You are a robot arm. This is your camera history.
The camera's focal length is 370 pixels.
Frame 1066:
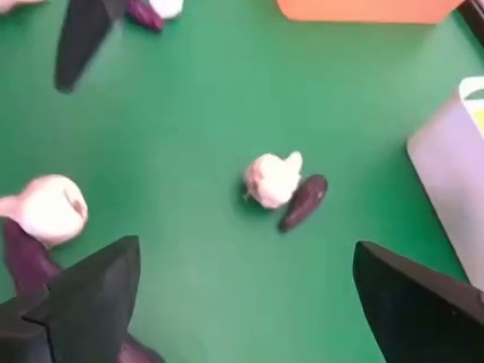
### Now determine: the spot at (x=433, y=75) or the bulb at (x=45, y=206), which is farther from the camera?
I think the spot at (x=433, y=75).

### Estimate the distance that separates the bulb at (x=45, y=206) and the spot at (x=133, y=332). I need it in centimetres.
I'd say 10.1 cm.

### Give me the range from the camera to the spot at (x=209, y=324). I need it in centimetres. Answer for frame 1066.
The depth is 25.6 cm.

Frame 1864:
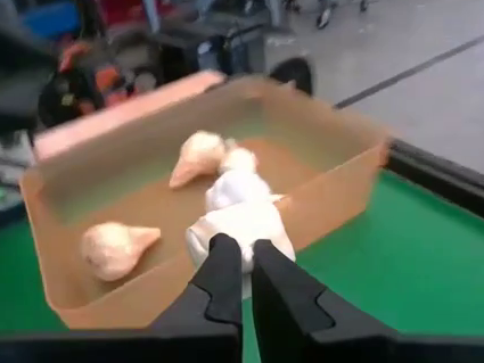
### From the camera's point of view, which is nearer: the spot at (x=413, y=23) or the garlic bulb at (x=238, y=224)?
That would be the garlic bulb at (x=238, y=224).

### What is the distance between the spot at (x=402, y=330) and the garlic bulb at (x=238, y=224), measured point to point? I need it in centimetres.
Approximately 15.9 cm.

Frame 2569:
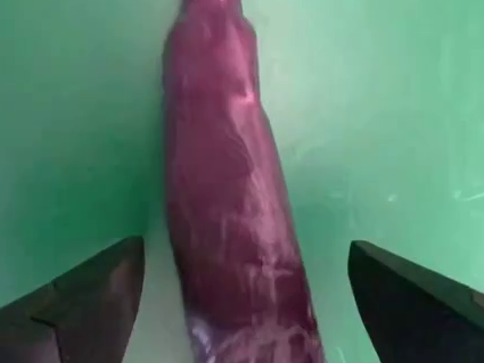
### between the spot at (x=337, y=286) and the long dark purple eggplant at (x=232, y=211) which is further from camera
The spot at (x=337, y=286) is deeper.

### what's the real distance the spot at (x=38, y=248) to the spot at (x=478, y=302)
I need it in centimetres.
It's about 11.5 cm.

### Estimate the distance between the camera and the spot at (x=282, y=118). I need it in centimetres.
Around 11.6 cm.

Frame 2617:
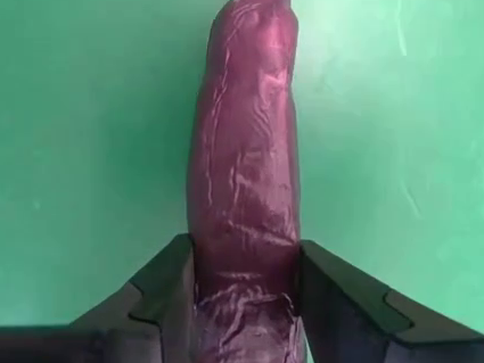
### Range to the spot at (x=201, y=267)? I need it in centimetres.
The spot at (x=201, y=267) sits about 9.4 cm away.

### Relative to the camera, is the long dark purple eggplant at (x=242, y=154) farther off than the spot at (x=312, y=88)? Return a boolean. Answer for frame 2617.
false

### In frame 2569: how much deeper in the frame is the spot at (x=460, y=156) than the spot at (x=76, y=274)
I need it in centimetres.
It's 5.4 cm farther away.

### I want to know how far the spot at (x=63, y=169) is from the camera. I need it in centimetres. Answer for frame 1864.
Roughly 33.3 cm.

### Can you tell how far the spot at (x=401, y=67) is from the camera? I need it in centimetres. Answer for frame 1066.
Estimated at 44.8 cm.

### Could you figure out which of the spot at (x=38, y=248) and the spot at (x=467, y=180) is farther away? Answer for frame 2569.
It would be the spot at (x=467, y=180).

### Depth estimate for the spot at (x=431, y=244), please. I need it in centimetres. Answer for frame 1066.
That's 34.1 cm.

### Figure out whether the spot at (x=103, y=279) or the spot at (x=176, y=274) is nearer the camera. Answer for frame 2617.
The spot at (x=176, y=274) is closer to the camera.

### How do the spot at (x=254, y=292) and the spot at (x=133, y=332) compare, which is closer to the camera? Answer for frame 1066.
The nearer one is the spot at (x=133, y=332).

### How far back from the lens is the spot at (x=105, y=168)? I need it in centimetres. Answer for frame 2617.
Somewhere near 13.4 cm.

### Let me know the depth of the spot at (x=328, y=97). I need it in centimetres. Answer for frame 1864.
The spot at (x=328, y=97) sits about 237.4 cm away.

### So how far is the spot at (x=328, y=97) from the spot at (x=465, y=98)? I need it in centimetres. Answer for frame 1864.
It's about 74.3 cm.

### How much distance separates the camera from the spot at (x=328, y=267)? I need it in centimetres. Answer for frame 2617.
8.6 cm or so.

